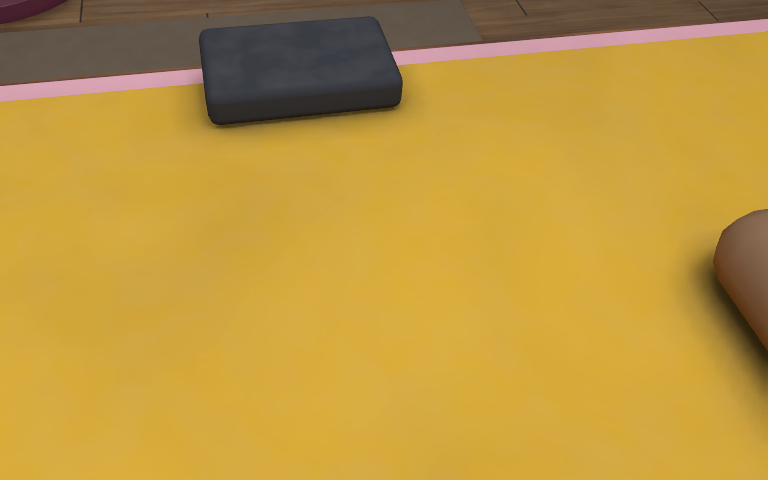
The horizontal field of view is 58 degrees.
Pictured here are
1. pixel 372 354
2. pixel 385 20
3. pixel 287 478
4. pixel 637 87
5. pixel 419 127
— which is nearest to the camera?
pixel 287 478

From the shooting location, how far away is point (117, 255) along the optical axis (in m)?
0.640

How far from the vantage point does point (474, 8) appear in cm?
190.7

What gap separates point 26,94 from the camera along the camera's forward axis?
32.86 inches

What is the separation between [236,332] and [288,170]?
206 mm

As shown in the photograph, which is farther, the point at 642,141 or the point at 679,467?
the point at 642,141

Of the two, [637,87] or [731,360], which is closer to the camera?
[731,360]

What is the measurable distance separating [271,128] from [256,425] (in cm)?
35.7

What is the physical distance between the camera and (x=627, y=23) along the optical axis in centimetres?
190.0

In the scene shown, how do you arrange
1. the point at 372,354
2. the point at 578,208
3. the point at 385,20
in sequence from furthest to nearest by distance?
1. the point at 385,20
2. the point at 578,208
3. the point at 372,354

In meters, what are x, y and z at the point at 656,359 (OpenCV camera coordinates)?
(0.235, 0.103, 0.598)

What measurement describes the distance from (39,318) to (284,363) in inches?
8.45

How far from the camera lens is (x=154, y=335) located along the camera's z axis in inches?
23.05

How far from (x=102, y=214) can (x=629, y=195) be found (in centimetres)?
53.7

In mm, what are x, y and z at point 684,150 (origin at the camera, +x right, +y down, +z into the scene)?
(341, -102, 786)

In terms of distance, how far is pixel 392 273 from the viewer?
25.37 inches

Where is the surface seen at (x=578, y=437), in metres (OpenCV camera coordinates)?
(0.153, 0.156, 0.546)

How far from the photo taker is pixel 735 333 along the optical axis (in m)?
0.621

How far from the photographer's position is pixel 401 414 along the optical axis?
0.550 metres

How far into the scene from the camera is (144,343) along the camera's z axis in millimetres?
580

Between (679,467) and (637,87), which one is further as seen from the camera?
(637,87)

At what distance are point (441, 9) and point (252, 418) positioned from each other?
1.559 meters

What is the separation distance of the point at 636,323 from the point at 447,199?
0.718 feet
